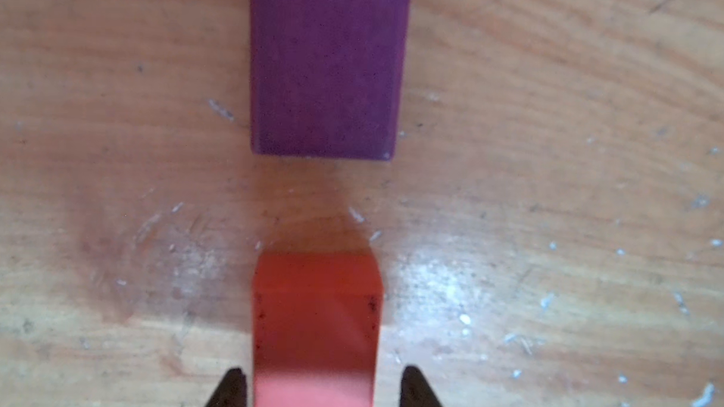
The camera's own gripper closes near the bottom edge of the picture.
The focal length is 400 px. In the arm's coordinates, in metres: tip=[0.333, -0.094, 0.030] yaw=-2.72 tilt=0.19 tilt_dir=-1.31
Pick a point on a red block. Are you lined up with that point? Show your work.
Red block: at (311, 373)
Where the gripper would land: (322, 387)
Offset right in the image ~ -0.002 m
Offset up in the image ~ 0.008 m
Image right, in the arm's axes = (cos(yaw), sin(yaw)) = (cos(-2.72), sin(-2.72)) = (-0.912, -0.409)
Image up, in the arm's axes = (-sin(yaw), cos(yaw)) = (0.409, -0.912)
Move = offset right * image right + offset up * image up = -0.002 * (-0.912, -0.409) + 0.008 * (0.409, -0.912) = (0.005, -0.006) m
New position = tip + move = (0.333, -0.094) + (0.005, -0.006) = (0.338, -0.100) m
Length of the move = sqrt(0.005**2 + (-0.006)**2) = 0.008 m
Lined up (within 0.02 m)? 0.008 < 0.02, so yes
